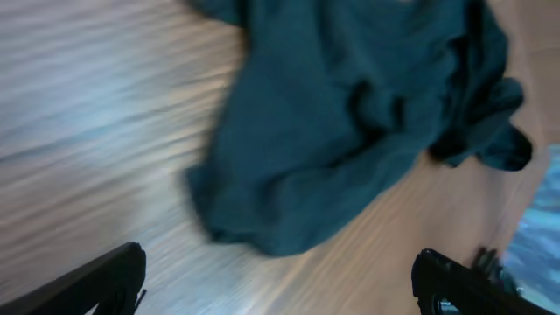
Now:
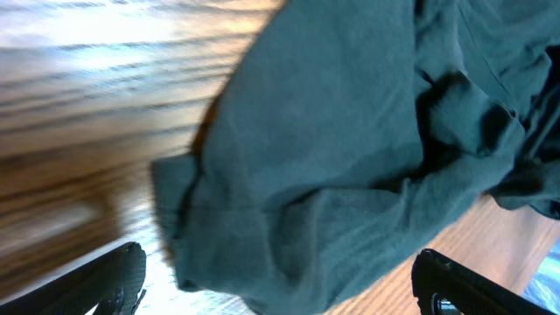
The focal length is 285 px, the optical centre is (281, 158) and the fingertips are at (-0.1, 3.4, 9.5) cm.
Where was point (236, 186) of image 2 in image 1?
[230, 180]
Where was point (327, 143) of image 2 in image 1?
[286, 143]
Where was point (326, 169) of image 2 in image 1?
[291, 160]
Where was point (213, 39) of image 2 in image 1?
[201, 96]
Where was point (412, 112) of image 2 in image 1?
[343, 112]
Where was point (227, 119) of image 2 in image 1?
[220, 140]
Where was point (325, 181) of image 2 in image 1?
[289, 168]
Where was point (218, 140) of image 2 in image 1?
[218, 154]
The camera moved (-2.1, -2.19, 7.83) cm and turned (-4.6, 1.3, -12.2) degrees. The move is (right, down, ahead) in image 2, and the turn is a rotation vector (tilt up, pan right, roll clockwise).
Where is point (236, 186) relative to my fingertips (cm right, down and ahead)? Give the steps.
Match in image 1: (230, 180)
Lens distortion: small
Corrected for the turn = (230, 180) rotated by (4.6, -1.3, 12.2) degrees = (222, 145)
Parallax in y = 145 - 186 = -41 px
Pixels from centre = 145 - 158 = -13 px
Depth = (focal length * move down - pixels from centre * move ahead) / parallax = (285 * (-2.19) - (-13) * 7.83) / (-41) = (-624.15 - (-101.79)) / (-41) = -522.36 / (-41) = 12.7 cm
Right of the camera = (x - centre x) * depth / focal length = (236 - 281) * 12.7 / 285 = -2.0 cm
Down from the camera = (y - centre y) * depth / focal length = (186 - 158) * 12.7 / 285 = 1.2 cm
Offset = (right, down, depth) - fingertips = (-2.0, 1.2, 12.7) - (-0.1, 3.4, 9.5) = (-1.9, -2.2, 3.2) cm
Between the fingers? no
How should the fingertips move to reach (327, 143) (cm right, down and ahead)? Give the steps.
Match in image 1: (286, 143)
Lens distortion: small
Corrected for the turn = (286, 143) rotated by (4.6, -1.3, 12.2) degrees = (285, 121)
Parallax in x = 285 - 327 = -42 px
Pixels from centre = 285 - 281 = 4 px
Depth = (focal length * move right - pixels from centre * move ahead) / parallax = (285 * (-2.1) - 4 * 7.83) / (-42) = (-598.5 - 31.32) / (-42) = -629.82 / (-42) = 15.0 cm
Right of the camera = (x - centre x) * depth / focal length = (327 - 281) * 15.0 / 285 = 2.4 cm
Down from the camera = (y - centre y) * depth / focal length = (143 - 158) * 15.0 / 285 = -0.8 cm
Offset = (right, down, depth) - fingertips = (2.4, -0.8, 15.0) - (-0.1, 3.4, 9.5) = (2.5, -4.2, 5.5) cm
Between the fingers? no
